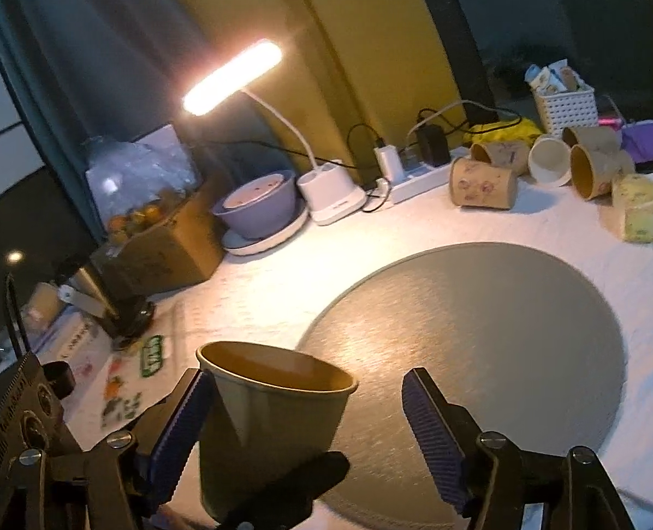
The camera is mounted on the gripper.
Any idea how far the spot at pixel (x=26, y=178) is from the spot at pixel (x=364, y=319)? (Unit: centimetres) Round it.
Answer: ~71 centimetres
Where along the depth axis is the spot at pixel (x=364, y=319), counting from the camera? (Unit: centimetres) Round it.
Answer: 34 centimetres.
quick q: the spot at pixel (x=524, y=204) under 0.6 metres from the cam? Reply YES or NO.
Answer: YES.
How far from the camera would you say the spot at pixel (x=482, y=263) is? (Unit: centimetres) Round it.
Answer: 34 centimetres.
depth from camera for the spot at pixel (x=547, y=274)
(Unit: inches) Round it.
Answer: 11 inches from the camera.
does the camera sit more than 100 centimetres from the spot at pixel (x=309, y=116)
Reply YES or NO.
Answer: NO.
